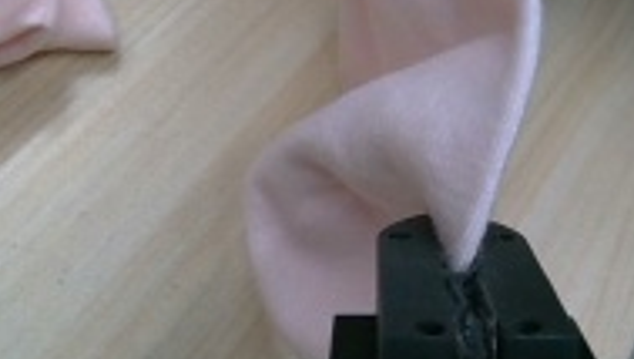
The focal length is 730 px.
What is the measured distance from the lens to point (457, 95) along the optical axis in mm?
101

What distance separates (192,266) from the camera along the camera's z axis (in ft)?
0.508

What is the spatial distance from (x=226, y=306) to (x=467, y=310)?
75 mm

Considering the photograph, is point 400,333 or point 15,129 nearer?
point 400,333

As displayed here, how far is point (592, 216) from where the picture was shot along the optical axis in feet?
0.626

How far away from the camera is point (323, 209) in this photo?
0.145 meters

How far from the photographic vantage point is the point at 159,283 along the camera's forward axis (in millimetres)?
151

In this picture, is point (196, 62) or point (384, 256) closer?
point (384, 256)

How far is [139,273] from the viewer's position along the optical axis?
0.151 meters

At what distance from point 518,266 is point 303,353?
0.202 feet

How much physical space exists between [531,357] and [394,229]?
35 millimetres

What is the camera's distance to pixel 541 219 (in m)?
0.185

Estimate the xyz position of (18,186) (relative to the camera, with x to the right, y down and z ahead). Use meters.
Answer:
(-0.060, 0.002, 0.154)

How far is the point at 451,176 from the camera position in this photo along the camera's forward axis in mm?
97

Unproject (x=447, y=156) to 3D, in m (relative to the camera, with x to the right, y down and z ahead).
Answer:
(0.018, -0.003, 0.098)

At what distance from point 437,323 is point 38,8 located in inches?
4.38

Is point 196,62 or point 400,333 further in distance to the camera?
point 196,62

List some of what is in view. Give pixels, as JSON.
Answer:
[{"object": "cloth", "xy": [427, 55]}]
